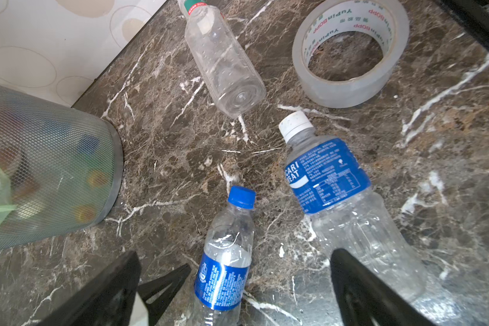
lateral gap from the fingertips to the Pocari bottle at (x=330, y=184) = right: 80 mm
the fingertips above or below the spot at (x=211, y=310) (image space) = above
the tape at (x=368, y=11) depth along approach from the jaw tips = 166 mm
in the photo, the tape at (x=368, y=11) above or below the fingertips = above
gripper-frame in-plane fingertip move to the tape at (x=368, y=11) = right: 133 mm, up: 111 mm
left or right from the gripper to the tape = right
